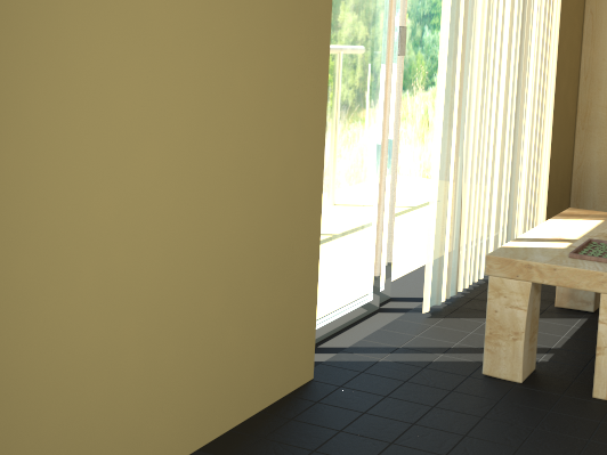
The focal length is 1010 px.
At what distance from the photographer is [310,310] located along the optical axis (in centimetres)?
318

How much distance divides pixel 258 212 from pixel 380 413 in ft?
2.29

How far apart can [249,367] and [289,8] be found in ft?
3.31

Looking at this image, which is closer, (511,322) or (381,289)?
(511,322)

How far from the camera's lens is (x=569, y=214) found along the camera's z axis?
4042mm

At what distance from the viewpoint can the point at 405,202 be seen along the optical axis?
6543 millimetres

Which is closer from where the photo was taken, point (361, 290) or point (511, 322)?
point (511, 322)

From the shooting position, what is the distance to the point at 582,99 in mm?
5929

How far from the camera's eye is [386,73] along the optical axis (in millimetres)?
3833

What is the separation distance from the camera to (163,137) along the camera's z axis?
7.81 ft

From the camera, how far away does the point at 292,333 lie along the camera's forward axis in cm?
309

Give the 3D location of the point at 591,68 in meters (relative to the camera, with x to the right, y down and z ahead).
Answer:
(1.72, -0.94, 5.87)

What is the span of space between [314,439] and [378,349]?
2.67 ft

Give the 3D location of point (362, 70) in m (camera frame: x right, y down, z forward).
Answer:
(0.21, -0.57, 3.66)

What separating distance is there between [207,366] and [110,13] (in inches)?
39.0

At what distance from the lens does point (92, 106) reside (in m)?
2.15

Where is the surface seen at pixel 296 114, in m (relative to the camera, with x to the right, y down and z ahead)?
(-0.02, -0.33, 2.92)

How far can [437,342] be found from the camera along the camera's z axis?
3656mm

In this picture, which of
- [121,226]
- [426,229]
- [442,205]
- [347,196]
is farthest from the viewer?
[426,229]

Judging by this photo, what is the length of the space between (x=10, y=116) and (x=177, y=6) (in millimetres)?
566

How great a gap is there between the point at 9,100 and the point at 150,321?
0.70 metres

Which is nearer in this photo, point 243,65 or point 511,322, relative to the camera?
point 243,65

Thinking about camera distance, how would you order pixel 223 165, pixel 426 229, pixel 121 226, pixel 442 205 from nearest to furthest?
pixel 121 226, pixel 223 165, pixel 442 205, pixel 426 229
